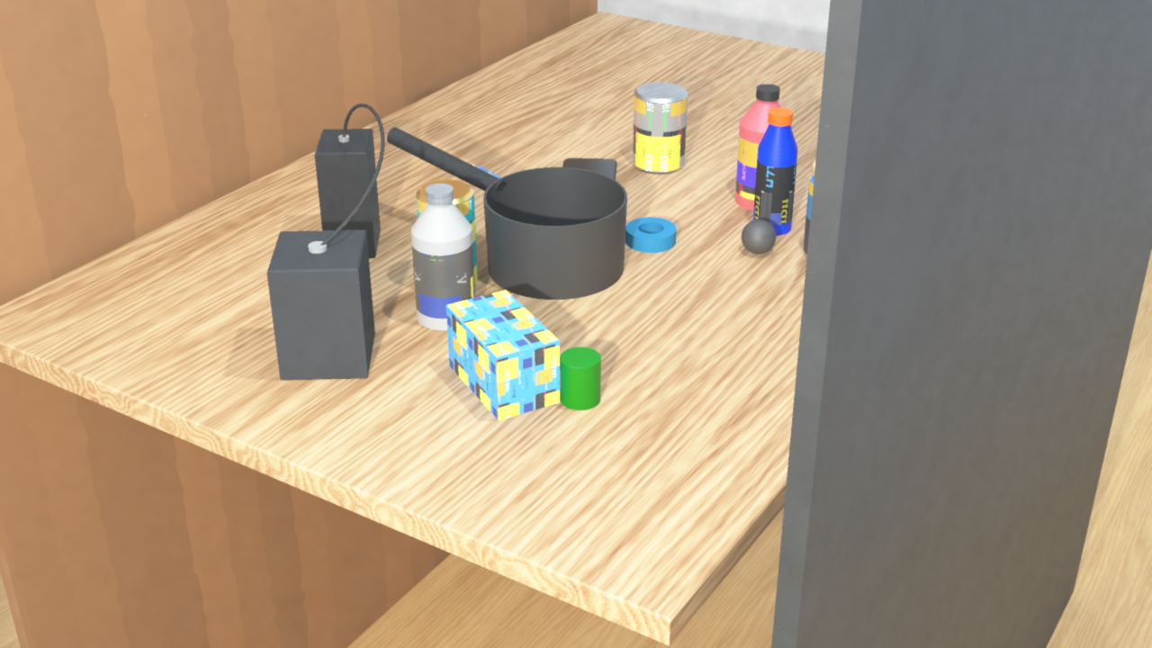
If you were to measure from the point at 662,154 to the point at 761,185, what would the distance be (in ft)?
0.71

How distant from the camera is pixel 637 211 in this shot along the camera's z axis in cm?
182.9

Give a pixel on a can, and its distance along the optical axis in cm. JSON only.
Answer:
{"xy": [660, 128], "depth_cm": 189.7}

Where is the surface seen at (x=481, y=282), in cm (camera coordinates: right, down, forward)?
(-11.3, -5.0, 166.0)

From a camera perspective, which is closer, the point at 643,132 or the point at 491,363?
the point at 491,363

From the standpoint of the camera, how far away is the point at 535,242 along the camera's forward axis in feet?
5.20

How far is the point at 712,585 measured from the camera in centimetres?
121.2

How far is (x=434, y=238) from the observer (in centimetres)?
150.6

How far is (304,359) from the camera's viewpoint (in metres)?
1.46

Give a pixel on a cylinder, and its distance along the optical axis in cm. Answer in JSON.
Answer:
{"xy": [580, 378], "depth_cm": 139.9}

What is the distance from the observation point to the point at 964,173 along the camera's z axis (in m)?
1.12

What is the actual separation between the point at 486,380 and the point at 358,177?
0.38 meters

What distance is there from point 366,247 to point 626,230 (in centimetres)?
38.2

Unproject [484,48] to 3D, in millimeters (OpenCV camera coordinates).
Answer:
(-152, -459, 2321)

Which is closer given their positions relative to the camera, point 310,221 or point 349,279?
point 349,279

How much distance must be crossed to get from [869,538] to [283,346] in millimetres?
634

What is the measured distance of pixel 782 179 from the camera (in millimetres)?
1729

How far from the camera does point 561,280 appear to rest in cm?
160.8

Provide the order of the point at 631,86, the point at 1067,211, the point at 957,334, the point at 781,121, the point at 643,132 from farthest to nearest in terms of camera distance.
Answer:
1. the point at 631,86
2. the point at 643,132
3. the point at 781,121
4. the point at 1067,211
5. the point at 957,334
